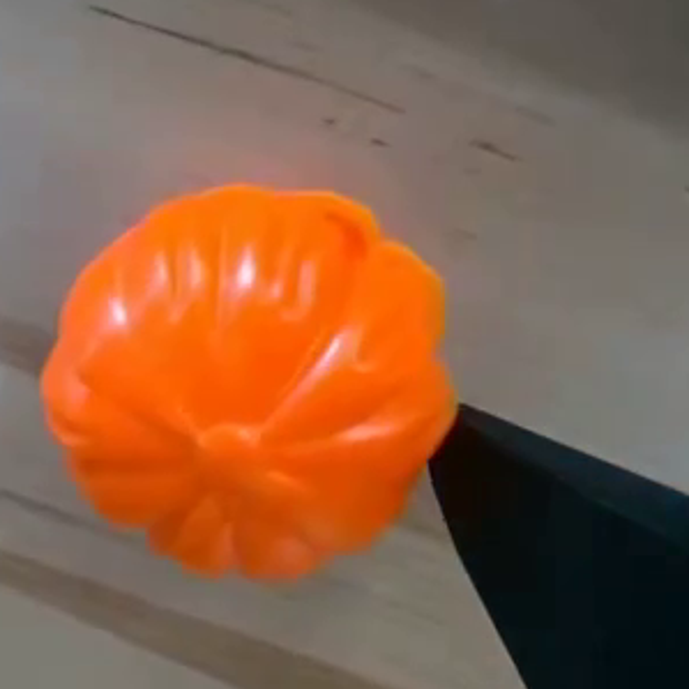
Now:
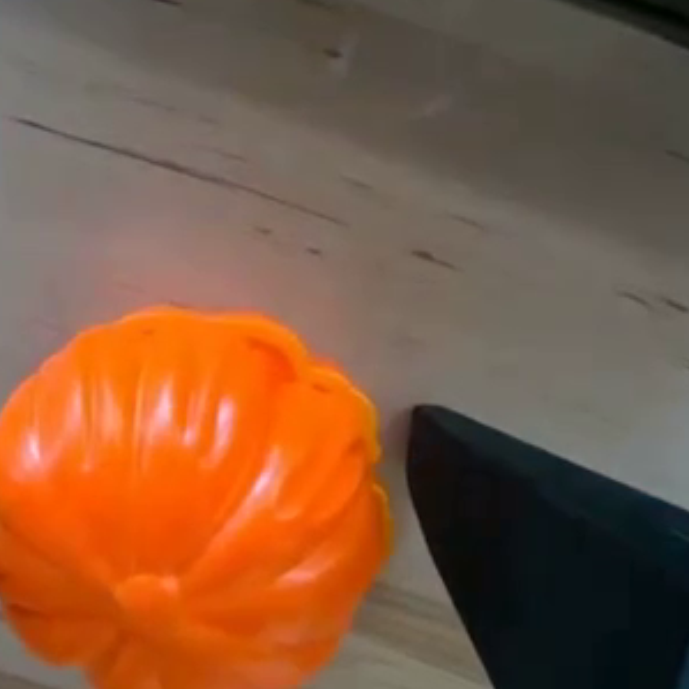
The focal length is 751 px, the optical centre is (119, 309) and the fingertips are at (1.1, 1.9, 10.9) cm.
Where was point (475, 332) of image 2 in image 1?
[533, 223]
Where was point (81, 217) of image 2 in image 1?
[152, 108]
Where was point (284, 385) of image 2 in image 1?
[359, 255]
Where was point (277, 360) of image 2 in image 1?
[352, 232]
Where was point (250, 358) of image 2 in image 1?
[327, 228]
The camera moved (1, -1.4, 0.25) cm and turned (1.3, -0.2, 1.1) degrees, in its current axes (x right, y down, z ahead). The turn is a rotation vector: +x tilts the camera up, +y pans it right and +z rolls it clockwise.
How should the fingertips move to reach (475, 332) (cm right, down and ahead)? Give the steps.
Match in image 1: (533, 223)
Lens distortion: small
Without the rotation = (533, 223) rotated by (-1.3, 0.2, -1.1) degrees = (534, 232)
Shift in y = 232 - 332 = -100 px
Pixels from centre = 232 - 309 = -77 px
Depth = (focal length * move down - pixels from centre * move ahead) / shift = (751 * (-1.4) - (-77) * 0.25) / (-100) = (-1051.4 - (-19.25)) / (-100) = -1032.15 / (-100) = 10.3 cm
Right of the camera = (x - centre x) * depth / focal length = (475 - 119) * 10.3 / 751 = 4.9 cm
Down from the camera = (y - centre y) * depth / focal length = (332 - 309) * 10.3 / 751 = 0.3 cm
From the fingertips = (right, down, depth) - fingertips = (4.9, 0.3, 10.3) - (1.1, 1.9, 10.9) = (3.8, -1.6, -0.6) cm
Between the fingers? maybe
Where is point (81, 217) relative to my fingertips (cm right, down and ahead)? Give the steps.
Match in image 1: (152, 108)
Lens distortion: small
Without the rotation = (152, 108) rotated by (-1.3, 0.2, -1.1) degrees = (151, 126)
Shift in y = 126 - 217 = -91 px
Pixels from centre = 126 - 309 = -183 px
Depth = (focal length * move down - pixels from centre * move ahead) / shift = (751 * (-1.4) - (-183) * 0.25) / (-91) = (-1051.4 - (-45.75)) / (-91) = -1005.65 / (-91) = 11.1 cm
Right of the camera = (x - centre x) * depth / focal length = (81 - 119) * 11.1 / 751 = -0.6 cm
Down from the camera = (y - centre y) * depth / focal length = (217 - 309) * 11.1 / 751 = -1.4 cm
From the fingertips = (right, down, depth) - fingertips = (-0.6, -1.4, 11.1) - (1.1, 1.9, 10.9) = (-1.7, -3.3, 0.2) cm
Between the fingers? no
